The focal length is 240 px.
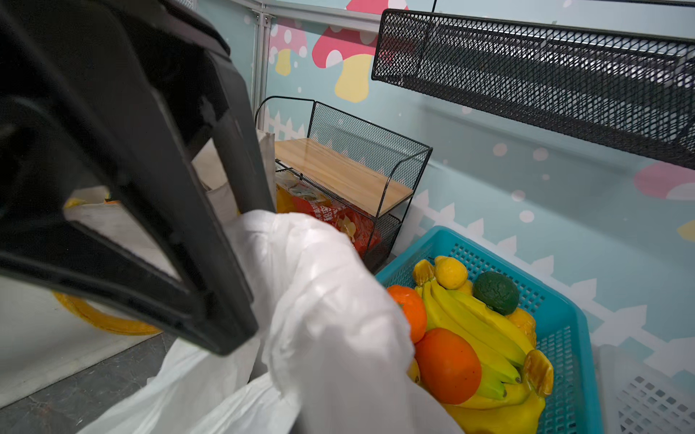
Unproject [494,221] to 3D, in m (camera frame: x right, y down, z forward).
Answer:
(0.294, 0.026, 0.468)

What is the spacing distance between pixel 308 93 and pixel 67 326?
0.648 m

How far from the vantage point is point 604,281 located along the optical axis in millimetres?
385

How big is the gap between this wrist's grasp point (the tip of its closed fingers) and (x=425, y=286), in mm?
341

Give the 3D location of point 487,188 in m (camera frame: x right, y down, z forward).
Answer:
(0.279, -0.034, 0.465)

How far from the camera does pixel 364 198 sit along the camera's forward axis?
396 mm

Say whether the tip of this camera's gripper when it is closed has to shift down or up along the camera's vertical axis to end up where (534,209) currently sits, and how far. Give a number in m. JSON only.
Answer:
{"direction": "up", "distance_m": 0.047}

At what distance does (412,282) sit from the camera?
457 mm

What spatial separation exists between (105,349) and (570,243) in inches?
26.40

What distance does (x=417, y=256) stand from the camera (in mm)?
439

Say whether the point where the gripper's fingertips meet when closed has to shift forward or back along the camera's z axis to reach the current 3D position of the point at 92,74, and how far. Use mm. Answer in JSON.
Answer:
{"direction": "back", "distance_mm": 46}

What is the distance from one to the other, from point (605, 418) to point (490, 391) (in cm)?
10.3

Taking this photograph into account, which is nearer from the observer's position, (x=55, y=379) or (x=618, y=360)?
(x=55, y=379)

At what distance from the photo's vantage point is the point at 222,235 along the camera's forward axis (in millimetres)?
66

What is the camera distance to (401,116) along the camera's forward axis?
1.783 ft

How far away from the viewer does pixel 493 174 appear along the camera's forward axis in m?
0.454

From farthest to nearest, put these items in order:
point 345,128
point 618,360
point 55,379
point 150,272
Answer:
point 345,128 > point 618,360 > point 55,379 > point 150,272

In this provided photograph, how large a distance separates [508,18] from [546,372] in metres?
0.476

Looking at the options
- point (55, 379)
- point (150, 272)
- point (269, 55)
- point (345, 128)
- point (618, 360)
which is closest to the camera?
point (150, 272)

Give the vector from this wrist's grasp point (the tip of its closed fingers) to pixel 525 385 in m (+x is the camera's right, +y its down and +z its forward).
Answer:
(0.221, 0.148, 0.196)

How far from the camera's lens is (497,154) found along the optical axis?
17.47 inches

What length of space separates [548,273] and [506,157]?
0.207 meters

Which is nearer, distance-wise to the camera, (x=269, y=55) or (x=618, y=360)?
(x=618, y=360)

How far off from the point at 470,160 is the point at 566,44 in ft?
0.664

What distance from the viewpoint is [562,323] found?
398mm

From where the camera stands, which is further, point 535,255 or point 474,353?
point 535,255

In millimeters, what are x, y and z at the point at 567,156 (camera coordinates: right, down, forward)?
(357, -76, 384)
